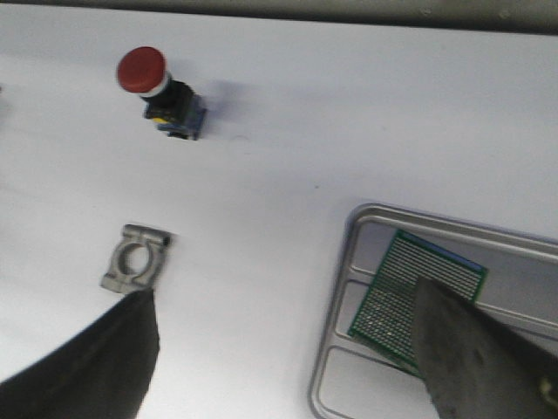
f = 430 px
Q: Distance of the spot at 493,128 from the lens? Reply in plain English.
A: Depth: 30.9 cm.
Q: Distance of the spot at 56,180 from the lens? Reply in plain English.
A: Depth: 38.9 cm.
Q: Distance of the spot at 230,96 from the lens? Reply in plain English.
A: Depth: 37.7 cm.
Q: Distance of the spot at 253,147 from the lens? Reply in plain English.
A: Depth: 35.2 cm.
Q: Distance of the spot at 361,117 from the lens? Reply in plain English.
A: Depth: 33.9 cm.
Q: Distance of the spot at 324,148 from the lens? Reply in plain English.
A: Depth: 33.6 cm.
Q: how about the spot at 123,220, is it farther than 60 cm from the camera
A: no
